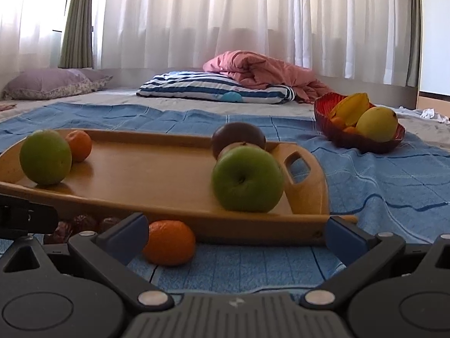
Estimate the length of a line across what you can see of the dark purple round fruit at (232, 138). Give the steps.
Physical size ≈ 6.1 cm
Edges: (211, 143), (262, 132)
Size in the image = sqrt((262 - 211)^2 + (143 - 132)^2) = 52 px
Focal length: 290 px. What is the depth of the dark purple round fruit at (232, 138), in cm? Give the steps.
Distance from the camera = focal length * physical size / size in the image = 290 * 6.1 / 52 = 34.0 cm
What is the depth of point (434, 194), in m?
0.313
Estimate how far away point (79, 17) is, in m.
1.521
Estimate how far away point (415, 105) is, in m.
1.731
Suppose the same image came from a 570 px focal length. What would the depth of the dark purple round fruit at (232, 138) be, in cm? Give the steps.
Distance from the camera = focal length * physical size / size in the image = 570 * 6.1 / 52 = 66.9 cm
